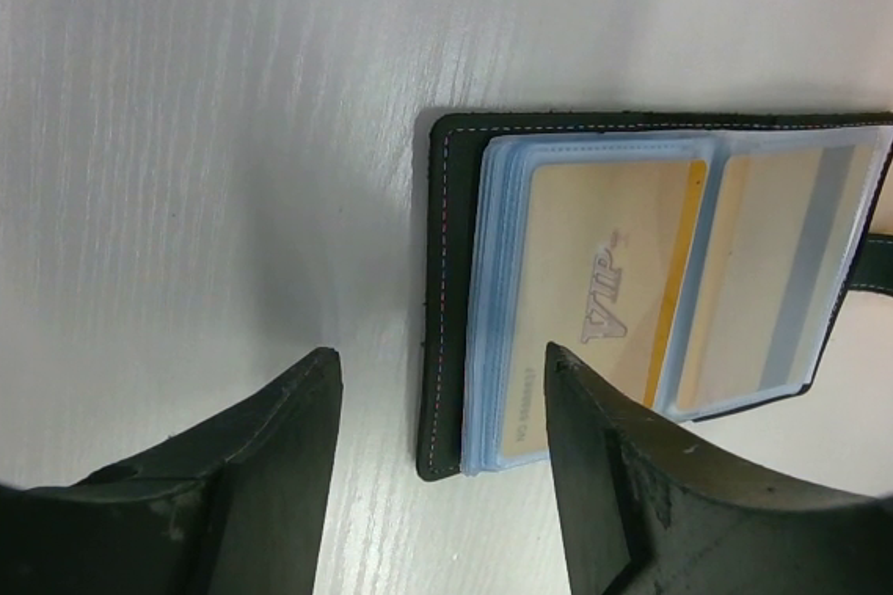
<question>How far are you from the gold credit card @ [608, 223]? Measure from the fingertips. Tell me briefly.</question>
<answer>roughly 5.6 centimetres</answer>
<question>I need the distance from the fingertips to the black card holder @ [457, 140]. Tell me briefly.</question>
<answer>5.3 centimetres away.</answer>
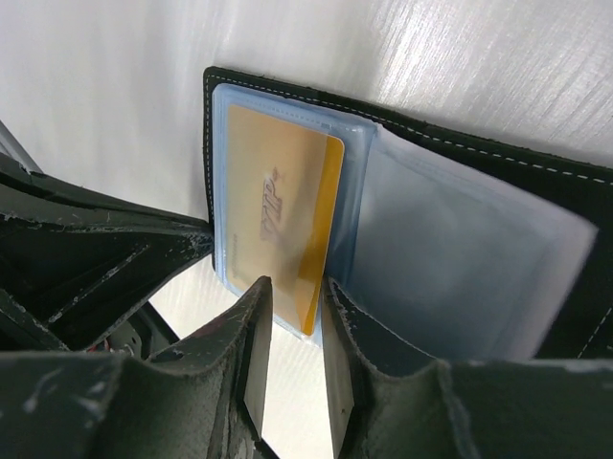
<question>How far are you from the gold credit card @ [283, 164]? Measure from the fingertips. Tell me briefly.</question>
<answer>roughly 4.7 centimetres</answer>
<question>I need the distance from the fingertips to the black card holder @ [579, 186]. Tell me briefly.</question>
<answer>9.7 centimetres away.</answer>
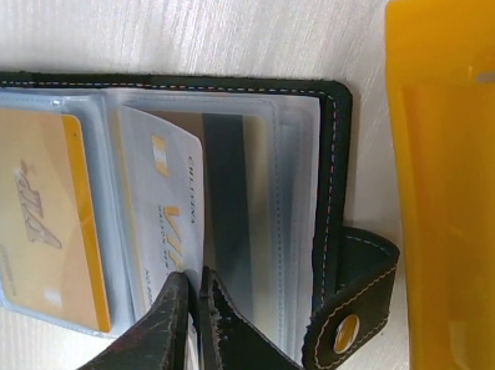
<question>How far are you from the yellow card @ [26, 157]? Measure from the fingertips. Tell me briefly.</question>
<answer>roughly 7.3 centimetres</answer>
